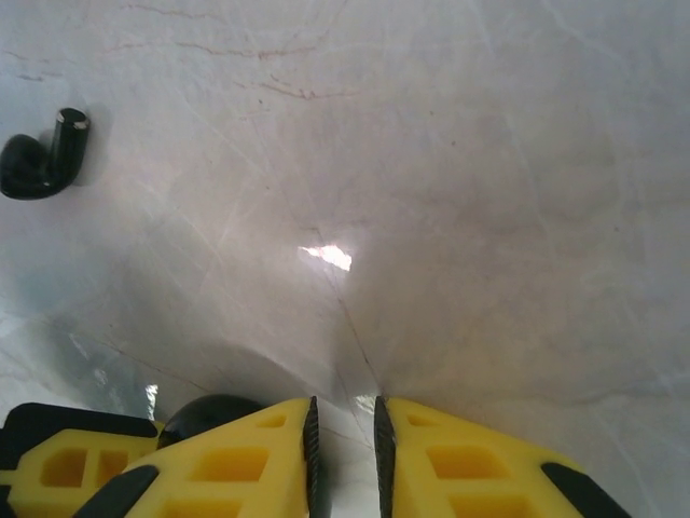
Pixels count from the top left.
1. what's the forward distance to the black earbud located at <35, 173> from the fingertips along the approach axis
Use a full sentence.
The along-axis distance from the fingertips to the black earbud located at <35, 173> works out to 3.3 cm.
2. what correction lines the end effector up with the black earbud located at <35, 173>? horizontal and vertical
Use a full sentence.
Along its own axes, the gripper should go toward the black earbud located at <35, 173> by 7.6 cm to the left and 4.6 cm up.
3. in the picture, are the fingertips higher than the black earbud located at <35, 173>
No.
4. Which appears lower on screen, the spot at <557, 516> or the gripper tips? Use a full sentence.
In the camera image, the spot at <557, 516> appears lower than the gripper tips.
